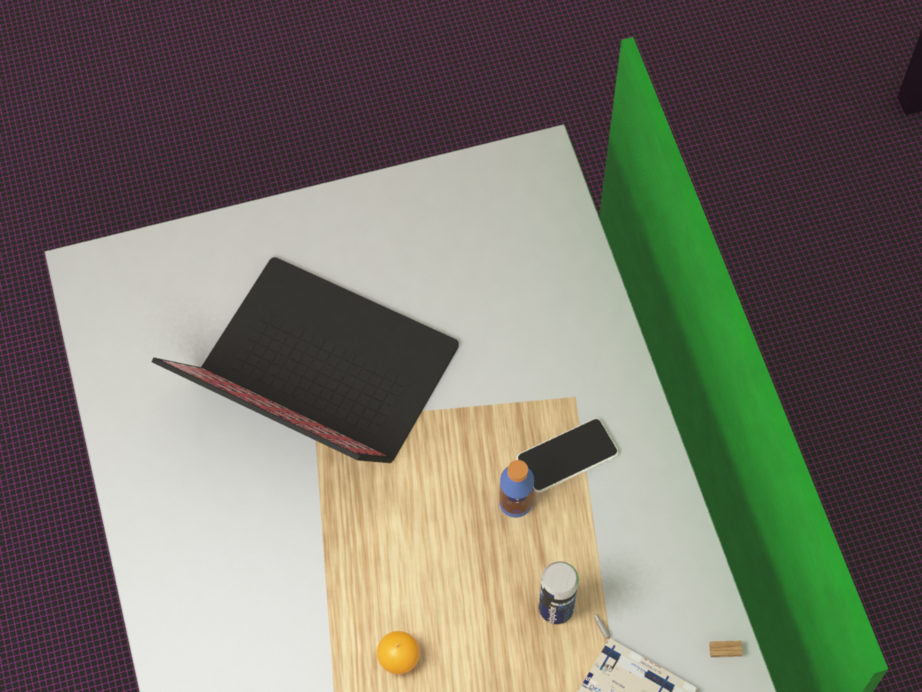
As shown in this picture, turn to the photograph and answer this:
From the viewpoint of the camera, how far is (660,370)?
335.3cm

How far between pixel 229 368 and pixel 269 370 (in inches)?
2.51

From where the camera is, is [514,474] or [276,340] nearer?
[514,474]

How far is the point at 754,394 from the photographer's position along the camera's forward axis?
278.7 centimetres

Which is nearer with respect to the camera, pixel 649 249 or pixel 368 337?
pixel 368 337

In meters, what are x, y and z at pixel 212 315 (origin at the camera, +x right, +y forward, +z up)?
(-0.402, 3.019, 0.049)

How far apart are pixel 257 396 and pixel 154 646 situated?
413mm

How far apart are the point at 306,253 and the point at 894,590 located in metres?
1.326

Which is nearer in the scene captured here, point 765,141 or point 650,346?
point 650,346

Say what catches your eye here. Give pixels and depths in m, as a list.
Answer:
- bottle (516, 489): 2.773 m
- laptop (325, 363): 2.966 m

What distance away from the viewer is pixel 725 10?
4.156m

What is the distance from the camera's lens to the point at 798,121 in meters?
4.023

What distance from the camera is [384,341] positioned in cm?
298.4

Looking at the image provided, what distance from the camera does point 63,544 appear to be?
3.587 metres

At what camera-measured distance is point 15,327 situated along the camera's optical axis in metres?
3.800

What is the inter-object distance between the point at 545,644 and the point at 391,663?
0.236m

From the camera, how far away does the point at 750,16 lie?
13.609 ft

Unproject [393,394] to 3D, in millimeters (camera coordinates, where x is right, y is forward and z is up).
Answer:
(-106, 2941, -77)
